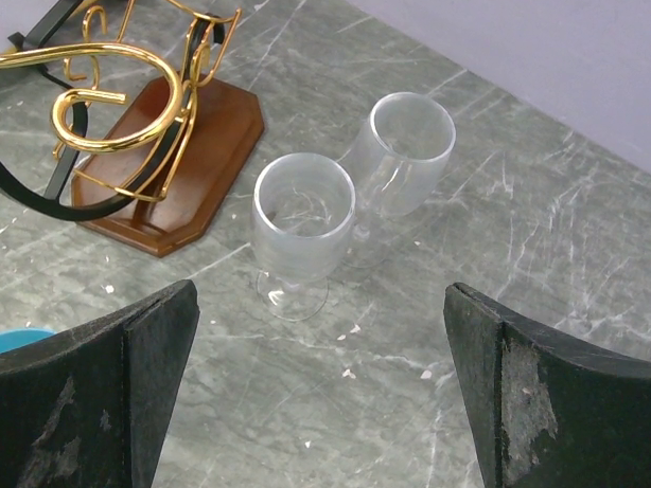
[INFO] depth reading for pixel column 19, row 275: 37.6 centimetres
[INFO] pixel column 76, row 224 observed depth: 40.1 centimetres
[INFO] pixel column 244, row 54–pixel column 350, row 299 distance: 33.0 centimetres
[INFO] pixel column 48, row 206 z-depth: 27.8 centimetres
